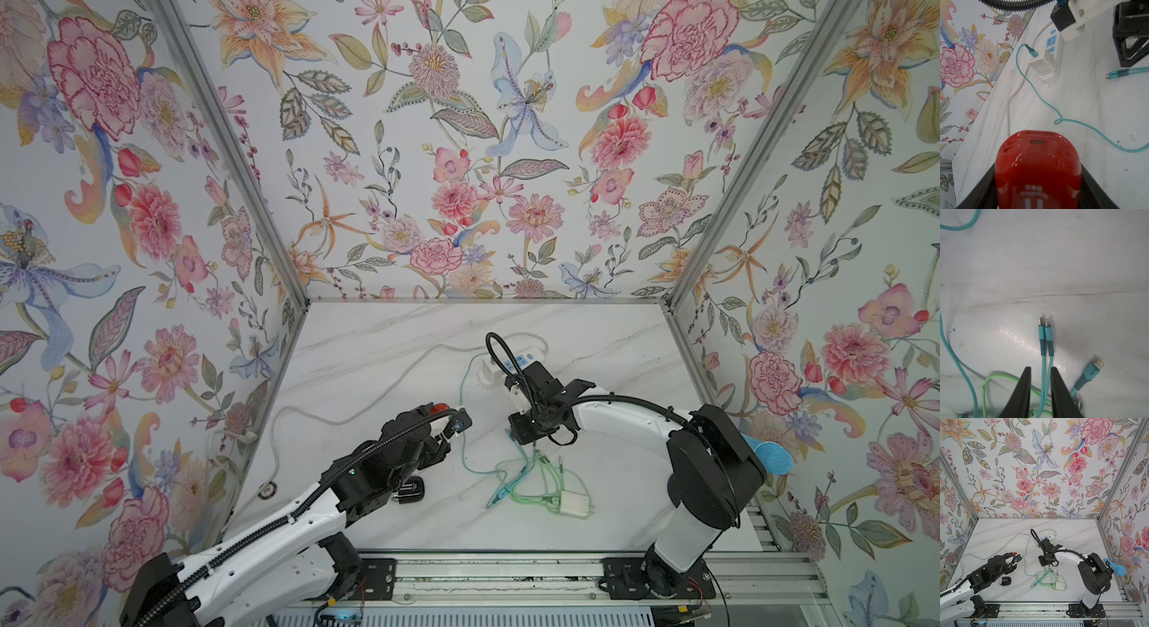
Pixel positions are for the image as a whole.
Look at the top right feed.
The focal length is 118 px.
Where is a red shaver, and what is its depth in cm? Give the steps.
Position in the image: (1035, 157)
Edges: (995, 169), (1081, 169)
Apparent size = 1081 - 995 = 86 px
Physical size ≈ 5.1 cm
Depth = focal length × physical size / apparent size = 118 × 5.1 / 86 = 7.0 cm
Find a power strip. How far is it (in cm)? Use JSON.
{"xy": [1052, 40], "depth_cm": 35.2}
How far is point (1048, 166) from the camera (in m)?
0.064
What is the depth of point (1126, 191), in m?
0.178
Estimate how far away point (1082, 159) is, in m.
0.229
